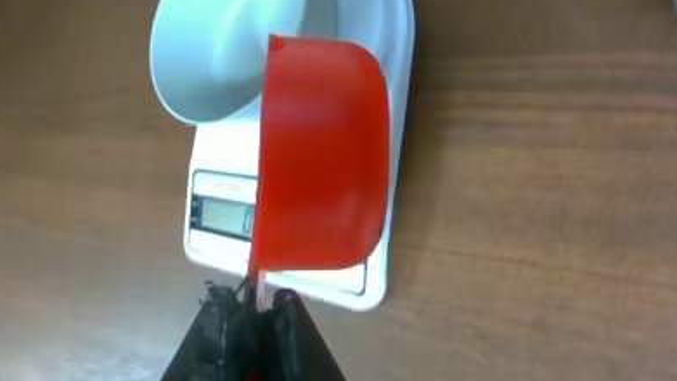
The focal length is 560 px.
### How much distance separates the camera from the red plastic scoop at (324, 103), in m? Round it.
0.10 m

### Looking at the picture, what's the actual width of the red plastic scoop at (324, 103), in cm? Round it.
2 cm

